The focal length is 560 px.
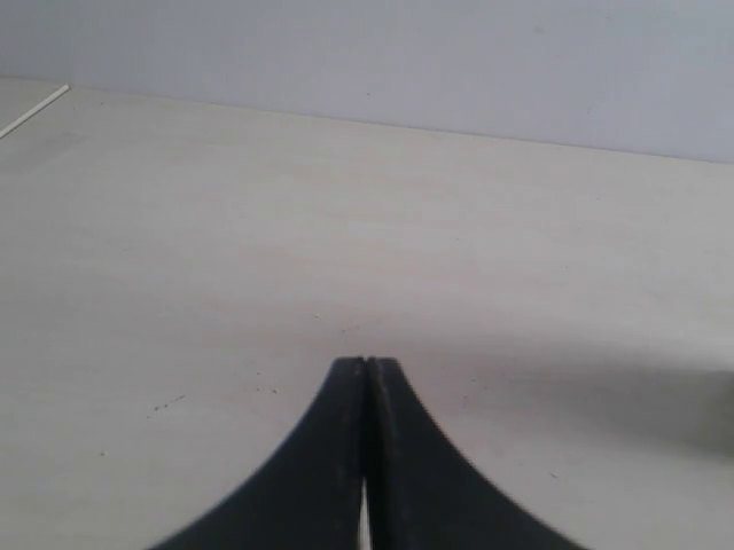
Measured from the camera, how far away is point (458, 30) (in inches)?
23.49

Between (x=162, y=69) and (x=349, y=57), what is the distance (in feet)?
0.70

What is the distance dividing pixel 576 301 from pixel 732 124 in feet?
1.24

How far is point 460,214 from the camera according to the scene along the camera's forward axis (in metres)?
0.52

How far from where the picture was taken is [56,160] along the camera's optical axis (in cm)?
52.5

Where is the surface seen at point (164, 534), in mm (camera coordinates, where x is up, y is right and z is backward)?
(-130, -91, -260)

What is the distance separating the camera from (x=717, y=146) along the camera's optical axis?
65.9cm

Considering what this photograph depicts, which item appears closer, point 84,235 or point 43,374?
point 43,374

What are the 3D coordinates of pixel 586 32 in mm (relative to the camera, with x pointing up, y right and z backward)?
(225, 230, -591)

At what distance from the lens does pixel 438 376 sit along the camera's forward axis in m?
0.35

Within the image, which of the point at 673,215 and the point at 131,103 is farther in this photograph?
the point at 131,103

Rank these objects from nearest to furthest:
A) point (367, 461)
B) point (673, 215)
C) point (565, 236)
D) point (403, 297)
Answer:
1. point (367, 461)
2. point (403, 297)
3. point (565, 236)
4. point (673, 215)

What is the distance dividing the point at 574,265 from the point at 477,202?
112mm

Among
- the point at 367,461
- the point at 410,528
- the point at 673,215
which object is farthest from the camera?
the point at 673,215

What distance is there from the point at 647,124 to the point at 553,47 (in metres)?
0.15

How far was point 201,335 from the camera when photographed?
364 mm

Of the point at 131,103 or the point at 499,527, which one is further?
the point at 131,103

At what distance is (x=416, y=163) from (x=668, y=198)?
0.847ft

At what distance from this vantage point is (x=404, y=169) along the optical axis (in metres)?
0.58

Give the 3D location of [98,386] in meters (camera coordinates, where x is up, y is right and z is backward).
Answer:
(-0.078, -0.152, -0.324)

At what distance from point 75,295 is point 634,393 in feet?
1.22

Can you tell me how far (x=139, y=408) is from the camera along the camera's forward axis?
0.31 meters

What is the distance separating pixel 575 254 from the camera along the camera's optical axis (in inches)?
18.91
